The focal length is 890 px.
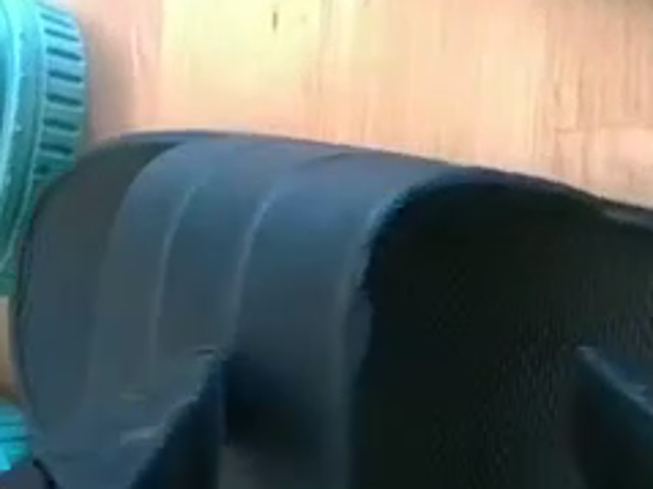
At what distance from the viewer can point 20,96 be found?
20.1cm

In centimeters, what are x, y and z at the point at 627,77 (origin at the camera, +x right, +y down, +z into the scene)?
(5.0, -2.8, 14.9)

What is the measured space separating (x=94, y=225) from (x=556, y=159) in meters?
0.08

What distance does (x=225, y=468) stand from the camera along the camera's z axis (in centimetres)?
11.5

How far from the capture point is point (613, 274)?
123 millimetres

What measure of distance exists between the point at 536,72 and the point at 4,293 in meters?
0.14

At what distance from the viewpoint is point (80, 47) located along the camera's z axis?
217 mm

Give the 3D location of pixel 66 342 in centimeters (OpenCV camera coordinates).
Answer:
(-4.8, 1.8, 16.3)

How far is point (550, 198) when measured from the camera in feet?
0.40

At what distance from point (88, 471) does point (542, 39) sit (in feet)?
0.38

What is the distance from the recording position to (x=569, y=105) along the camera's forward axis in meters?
0.15

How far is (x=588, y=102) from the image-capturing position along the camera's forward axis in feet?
0.50

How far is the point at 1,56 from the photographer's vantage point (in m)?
0.20

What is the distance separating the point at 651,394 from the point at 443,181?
35 mm

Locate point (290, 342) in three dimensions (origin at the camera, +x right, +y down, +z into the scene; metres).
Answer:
(-0.004, 0.012, 0.110)

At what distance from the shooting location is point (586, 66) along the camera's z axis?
0.15 m
